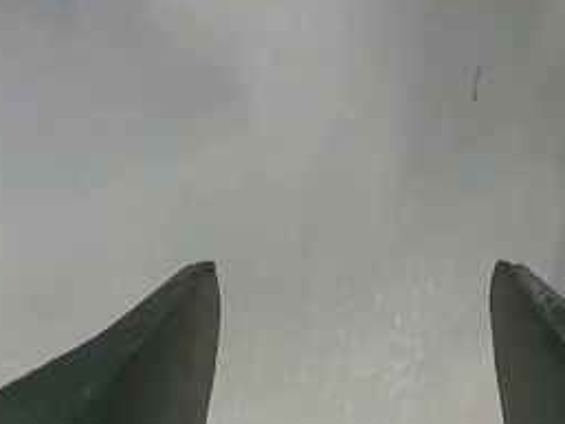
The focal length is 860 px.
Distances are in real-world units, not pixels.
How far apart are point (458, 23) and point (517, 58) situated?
2.3 cm

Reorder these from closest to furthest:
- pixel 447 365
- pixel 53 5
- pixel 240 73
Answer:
pixel 53 5
pixel 240 73
pixel 447 365

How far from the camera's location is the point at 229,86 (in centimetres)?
17.6

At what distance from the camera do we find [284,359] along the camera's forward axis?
9.04 inches

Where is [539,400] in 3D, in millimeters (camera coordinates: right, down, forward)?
(33, 25, 110)

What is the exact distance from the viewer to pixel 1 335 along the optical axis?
7.31 inches

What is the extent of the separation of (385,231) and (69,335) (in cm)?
8.0

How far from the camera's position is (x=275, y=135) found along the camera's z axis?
0.188 meters

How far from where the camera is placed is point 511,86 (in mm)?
212

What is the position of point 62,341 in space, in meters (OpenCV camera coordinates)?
(-0.047, 0.028, 0.193)

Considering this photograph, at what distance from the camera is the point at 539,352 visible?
0.109 metres

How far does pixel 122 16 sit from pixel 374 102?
6.3 cm

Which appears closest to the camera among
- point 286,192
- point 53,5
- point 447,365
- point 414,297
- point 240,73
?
point 53,5

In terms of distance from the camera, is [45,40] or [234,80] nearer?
[45,40]

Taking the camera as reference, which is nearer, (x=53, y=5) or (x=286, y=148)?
(x=53, y=5)

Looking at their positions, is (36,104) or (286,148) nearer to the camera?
(36,104)

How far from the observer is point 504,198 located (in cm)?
23.3

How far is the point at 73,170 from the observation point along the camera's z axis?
172mm

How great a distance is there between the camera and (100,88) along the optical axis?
0.539 ft

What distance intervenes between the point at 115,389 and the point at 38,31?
82mm

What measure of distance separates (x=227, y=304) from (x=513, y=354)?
0.306 feet

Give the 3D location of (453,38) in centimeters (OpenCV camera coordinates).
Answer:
(4.0, -4.0, 19.5)

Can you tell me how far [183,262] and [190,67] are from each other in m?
0.048
